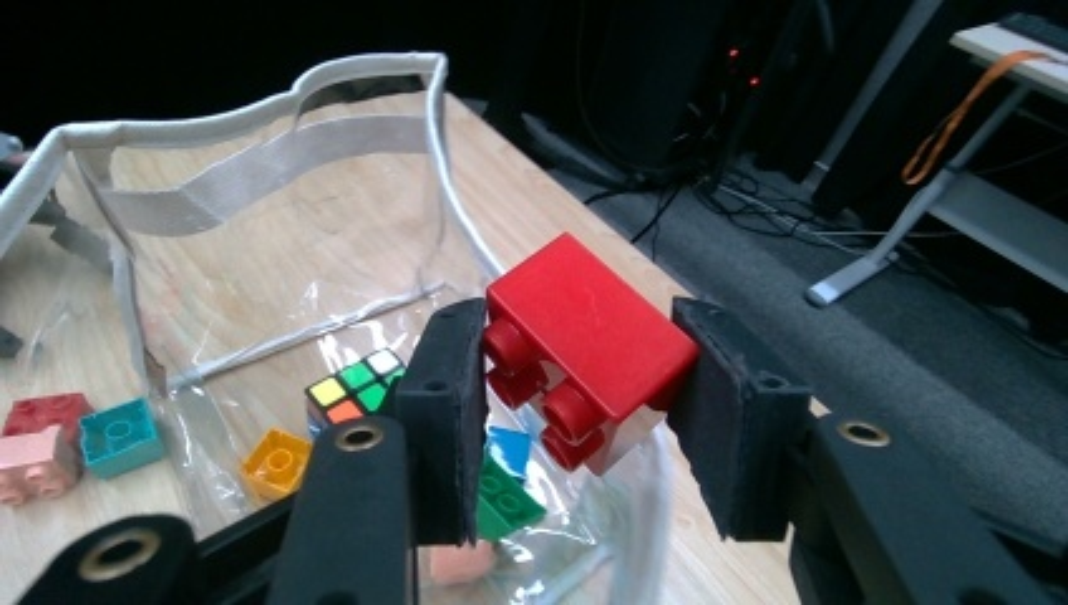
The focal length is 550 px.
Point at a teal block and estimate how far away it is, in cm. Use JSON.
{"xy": [119, 437], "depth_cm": 30.1}
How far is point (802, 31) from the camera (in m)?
1.372
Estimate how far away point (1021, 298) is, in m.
1.739
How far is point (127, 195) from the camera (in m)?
0.217
